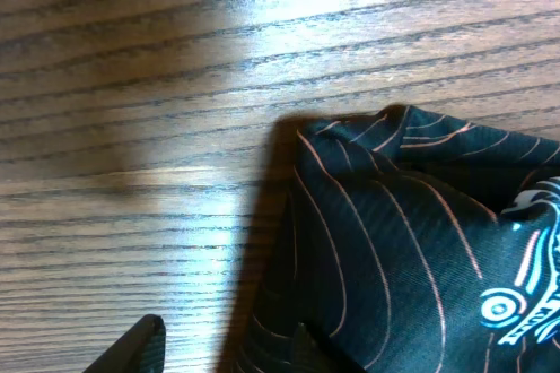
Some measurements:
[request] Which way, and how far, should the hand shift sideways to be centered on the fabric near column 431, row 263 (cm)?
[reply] 4.8 to the right
